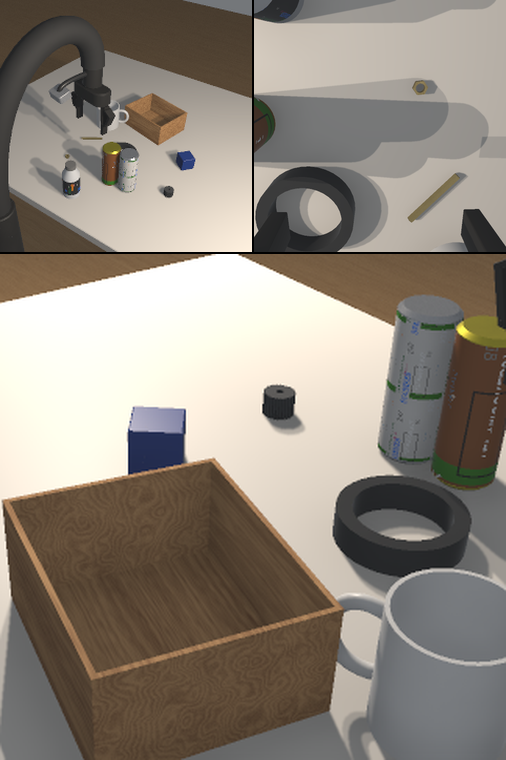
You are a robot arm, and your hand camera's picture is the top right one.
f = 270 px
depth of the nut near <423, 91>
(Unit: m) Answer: roughly 0.261 metres
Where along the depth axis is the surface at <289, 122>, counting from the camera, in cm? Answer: roughly 27.3 centimetres
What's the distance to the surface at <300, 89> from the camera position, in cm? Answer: roughly 26.4 centimetres
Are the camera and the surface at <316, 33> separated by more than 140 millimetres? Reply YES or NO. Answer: YES
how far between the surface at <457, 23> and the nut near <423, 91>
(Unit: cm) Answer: roughly 6.9 centimetres
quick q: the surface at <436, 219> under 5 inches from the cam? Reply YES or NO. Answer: NO
